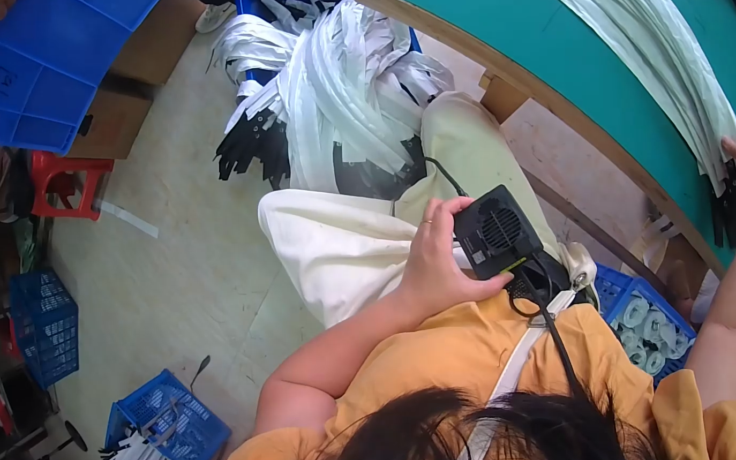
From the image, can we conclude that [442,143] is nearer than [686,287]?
Yes

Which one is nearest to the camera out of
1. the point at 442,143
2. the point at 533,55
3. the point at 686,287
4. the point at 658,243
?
the point at 533,55

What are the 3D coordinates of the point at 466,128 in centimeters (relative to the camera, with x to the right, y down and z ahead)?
(15.0, -15.6, 47.1)

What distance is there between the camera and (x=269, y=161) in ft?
2.26

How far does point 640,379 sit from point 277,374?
364 millimetres

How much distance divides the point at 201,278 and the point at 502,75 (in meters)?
1.25

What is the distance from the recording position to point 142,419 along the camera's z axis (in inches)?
38.02

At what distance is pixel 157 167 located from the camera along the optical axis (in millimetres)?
1189

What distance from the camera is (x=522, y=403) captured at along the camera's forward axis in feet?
0.54

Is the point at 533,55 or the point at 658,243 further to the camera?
the point at 658,243

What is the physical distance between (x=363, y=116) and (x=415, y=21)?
0.727 ft

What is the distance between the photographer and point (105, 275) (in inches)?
55.31

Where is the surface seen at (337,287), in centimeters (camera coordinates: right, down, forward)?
(-4.7, 8.7, 49.3)

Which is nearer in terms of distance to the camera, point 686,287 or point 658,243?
point 686,287

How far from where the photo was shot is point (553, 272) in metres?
0.34

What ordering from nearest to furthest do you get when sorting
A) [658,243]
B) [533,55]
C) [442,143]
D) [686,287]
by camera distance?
[533,55] → [442,143] → [686,287] → [658,243]

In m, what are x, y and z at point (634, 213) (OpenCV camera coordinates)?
(0.968, -0.060, 0.910)

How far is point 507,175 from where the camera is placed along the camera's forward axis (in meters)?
0.45

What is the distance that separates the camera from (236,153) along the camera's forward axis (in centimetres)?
69.0

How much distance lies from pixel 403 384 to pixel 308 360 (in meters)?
0.15

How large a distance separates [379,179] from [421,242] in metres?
0.36

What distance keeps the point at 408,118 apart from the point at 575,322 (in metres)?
0.50

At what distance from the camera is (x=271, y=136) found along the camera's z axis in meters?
0.67
